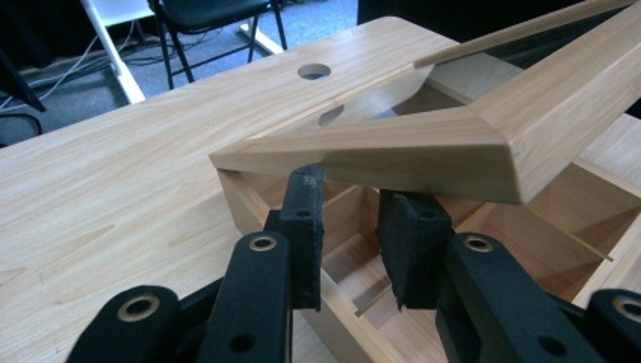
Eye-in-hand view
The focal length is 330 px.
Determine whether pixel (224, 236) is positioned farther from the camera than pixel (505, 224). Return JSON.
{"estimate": true}
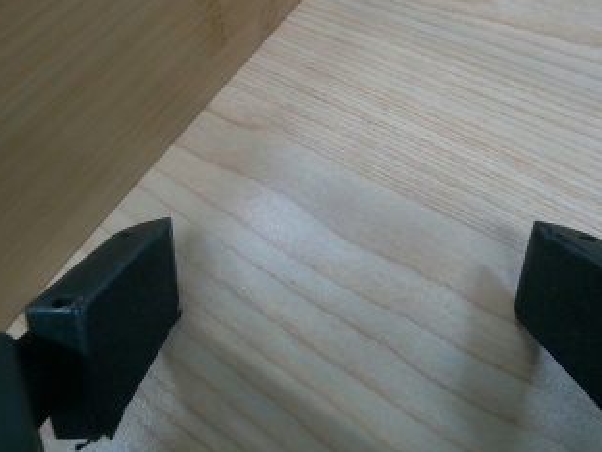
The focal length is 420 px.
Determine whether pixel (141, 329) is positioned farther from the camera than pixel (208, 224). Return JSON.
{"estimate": false}
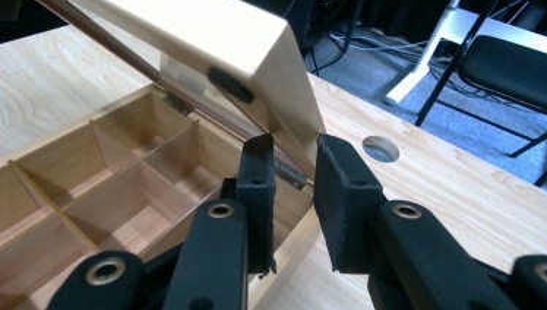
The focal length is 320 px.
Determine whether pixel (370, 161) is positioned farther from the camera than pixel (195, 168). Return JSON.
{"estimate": true}
